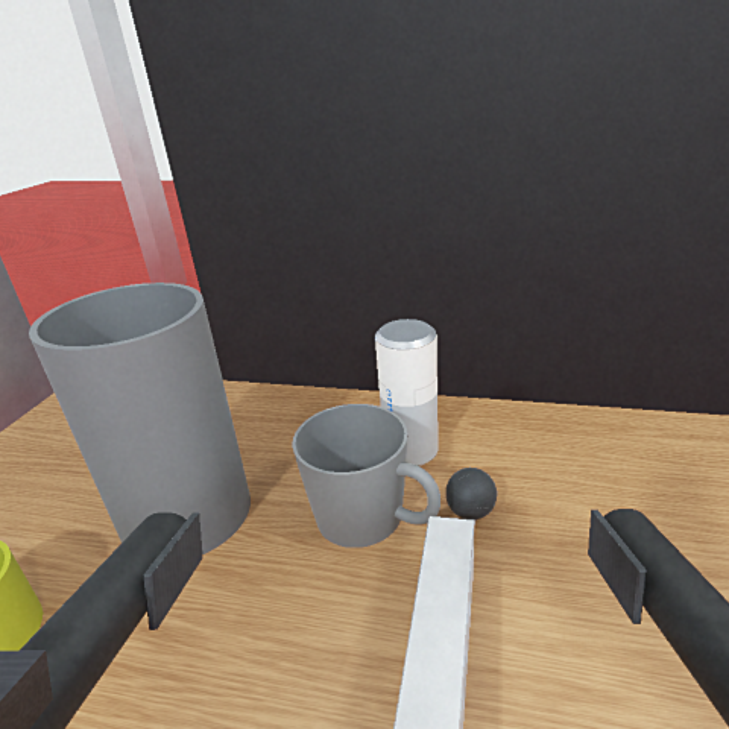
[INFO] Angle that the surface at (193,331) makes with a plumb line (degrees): 0
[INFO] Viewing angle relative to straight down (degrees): 60
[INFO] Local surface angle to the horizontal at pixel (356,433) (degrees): 85
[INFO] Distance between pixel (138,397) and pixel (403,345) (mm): 201
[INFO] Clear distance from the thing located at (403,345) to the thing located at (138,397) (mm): 129
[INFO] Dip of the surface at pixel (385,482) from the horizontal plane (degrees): 85
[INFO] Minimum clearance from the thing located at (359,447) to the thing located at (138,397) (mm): 52
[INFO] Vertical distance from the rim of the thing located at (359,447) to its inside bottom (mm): 82
